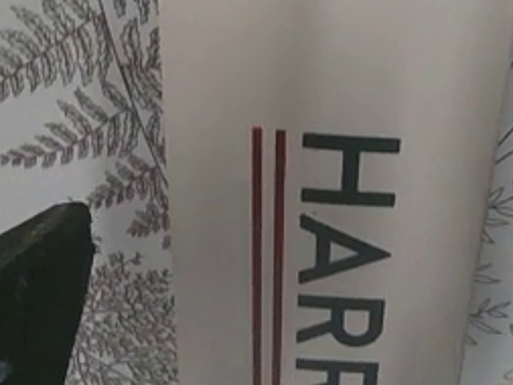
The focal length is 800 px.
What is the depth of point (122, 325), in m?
0.199
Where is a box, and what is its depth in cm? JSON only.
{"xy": [337, 13], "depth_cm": 12.2}
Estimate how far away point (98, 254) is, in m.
0.189
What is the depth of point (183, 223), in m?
0.142
